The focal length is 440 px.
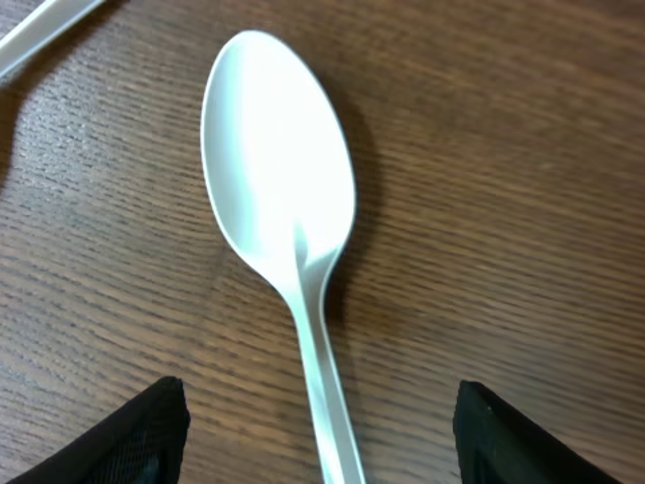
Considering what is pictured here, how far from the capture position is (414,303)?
0.402 feet

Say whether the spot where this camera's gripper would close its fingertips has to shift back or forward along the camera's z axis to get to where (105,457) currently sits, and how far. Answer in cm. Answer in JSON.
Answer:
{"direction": "back", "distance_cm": 3.4}

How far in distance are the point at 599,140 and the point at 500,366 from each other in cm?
6.8

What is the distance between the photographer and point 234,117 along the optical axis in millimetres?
112

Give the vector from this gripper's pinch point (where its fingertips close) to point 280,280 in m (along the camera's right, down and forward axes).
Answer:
(-0.011, -0.024, 0.023)

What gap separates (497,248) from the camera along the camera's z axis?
0.12 metres

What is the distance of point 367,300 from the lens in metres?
0.12

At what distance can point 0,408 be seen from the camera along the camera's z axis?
0.415 ft

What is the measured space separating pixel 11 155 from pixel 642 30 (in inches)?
7.05

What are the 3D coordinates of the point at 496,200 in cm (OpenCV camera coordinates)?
(4.8, -1.1, 12.1)

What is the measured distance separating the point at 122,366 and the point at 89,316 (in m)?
0.02

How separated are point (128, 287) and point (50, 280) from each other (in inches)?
0.90

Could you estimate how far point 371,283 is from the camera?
0.12 metres

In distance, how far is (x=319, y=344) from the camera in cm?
11.9

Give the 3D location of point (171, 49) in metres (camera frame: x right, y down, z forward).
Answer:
(-0.042, -0.054, 0.120)

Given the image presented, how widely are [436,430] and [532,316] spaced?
0.04 metres

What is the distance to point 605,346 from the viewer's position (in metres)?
0.12

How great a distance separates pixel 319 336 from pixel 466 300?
0.04 meters

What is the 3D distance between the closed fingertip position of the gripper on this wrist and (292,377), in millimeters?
31

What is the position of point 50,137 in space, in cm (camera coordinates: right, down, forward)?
(-7.7, -3.0, 12.2)

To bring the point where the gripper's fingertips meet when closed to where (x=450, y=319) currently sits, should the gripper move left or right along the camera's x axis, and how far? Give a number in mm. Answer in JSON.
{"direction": "right", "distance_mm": 37}

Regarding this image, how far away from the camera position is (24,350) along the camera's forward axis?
125 mm
